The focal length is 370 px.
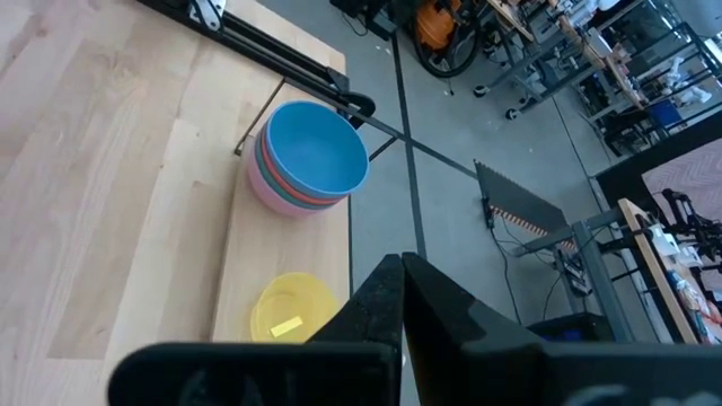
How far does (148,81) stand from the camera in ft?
1.82

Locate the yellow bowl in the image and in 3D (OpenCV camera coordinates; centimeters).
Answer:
(295, 310), at (-9.2, 14.2, 49.2)

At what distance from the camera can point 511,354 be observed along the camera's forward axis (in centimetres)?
4.2

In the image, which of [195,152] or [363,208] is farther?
[363,208]

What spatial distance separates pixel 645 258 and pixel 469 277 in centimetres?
99.9

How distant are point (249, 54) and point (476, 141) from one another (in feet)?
9.18

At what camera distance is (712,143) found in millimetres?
3686

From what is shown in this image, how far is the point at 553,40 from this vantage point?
3.29 metres

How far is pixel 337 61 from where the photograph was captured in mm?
890

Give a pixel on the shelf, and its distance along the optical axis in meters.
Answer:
(226, 259), 0.466 meters

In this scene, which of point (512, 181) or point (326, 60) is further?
point (512, 181)

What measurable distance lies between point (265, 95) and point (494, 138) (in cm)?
317.2

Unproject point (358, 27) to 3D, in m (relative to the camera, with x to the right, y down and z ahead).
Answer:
(-0.036, -1.398, 2.841)

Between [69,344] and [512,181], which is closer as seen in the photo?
[69,344]

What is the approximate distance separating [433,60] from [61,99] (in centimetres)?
327.8

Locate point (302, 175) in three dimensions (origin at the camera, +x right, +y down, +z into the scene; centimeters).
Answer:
(-8.6, -4.4, 52.4)

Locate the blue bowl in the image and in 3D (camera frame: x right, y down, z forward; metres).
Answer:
(316, 147), at (-0.069, -0.087, 0.544)

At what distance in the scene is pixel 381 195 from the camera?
2.12 meters

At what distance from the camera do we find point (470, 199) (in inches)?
106.66

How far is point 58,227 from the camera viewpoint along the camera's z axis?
408 millimetres
